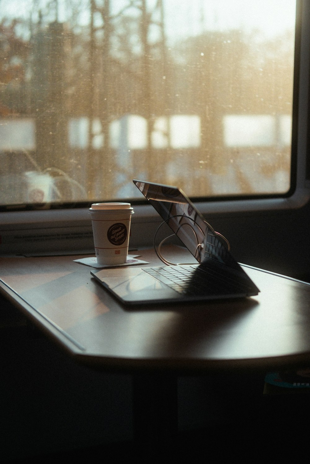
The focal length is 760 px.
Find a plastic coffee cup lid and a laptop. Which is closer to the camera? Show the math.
Plastic coffee cup lid: pixel (110, 206), depth ~ 158.7 cm
Laptop: pixel (185, 275), depth ~ 143.4 cm
Compare the depths: 143.4 < 158.7
Answer: laptop
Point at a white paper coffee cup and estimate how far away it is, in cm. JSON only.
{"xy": [111, 231], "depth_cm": 157.9}
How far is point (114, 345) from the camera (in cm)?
110.3
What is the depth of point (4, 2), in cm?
195.7
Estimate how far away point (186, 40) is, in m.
2.139
